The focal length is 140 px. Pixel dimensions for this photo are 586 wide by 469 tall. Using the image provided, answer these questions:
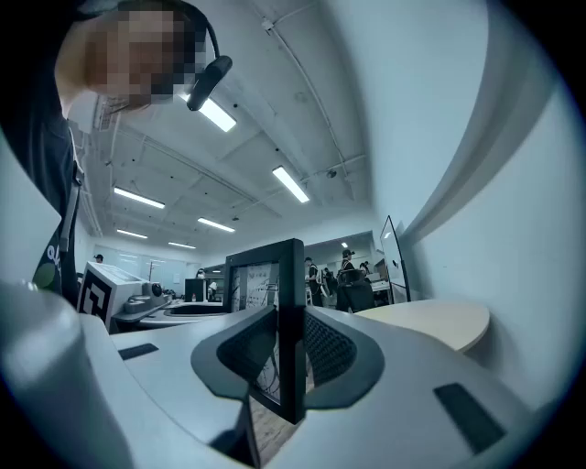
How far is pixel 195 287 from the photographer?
205.9 cm

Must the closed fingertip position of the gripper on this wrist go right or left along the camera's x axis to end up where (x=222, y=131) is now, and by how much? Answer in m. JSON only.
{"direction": "left", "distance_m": 1.105}

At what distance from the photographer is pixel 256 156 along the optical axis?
241.8cm

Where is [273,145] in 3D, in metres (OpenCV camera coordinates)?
(-0.307, -1.656, 2.211)

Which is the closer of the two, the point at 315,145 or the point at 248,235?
the point at 315,145

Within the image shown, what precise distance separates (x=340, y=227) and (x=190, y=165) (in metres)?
3.976

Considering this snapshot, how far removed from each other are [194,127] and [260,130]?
1113 mm

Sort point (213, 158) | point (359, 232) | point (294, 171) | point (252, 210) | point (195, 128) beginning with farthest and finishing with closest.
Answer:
point (252, 210), point (359, 232), point (294, 171), point (213, 158), point (195, 128)

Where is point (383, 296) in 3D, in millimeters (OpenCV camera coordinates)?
(2772, 1800, 3416)

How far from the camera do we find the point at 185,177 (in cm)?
264.0

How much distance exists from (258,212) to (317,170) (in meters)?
2.529

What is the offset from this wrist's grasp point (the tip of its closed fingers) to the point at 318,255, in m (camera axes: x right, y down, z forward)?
(1.123, 0.711, 5.240)

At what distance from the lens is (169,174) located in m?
2.409

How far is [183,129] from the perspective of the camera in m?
1.567

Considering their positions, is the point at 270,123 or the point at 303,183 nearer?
the point at 270,123

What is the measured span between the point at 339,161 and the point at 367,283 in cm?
239.3

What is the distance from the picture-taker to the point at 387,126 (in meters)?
0.868

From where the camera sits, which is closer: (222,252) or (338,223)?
(338,223)

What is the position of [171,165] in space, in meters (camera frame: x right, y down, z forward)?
(-2.561, -1.530, 2.198)

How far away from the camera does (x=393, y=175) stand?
1.226 metres

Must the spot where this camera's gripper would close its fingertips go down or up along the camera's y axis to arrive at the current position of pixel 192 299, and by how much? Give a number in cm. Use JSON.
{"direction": "down", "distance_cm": 105.6}

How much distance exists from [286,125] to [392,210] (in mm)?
2040

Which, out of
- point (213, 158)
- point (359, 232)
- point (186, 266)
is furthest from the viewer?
point (186, 266)

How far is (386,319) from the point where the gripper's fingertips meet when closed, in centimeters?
111.0

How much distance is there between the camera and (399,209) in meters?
1.353

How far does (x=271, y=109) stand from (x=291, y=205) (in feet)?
9.615

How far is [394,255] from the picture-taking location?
5.269 ft
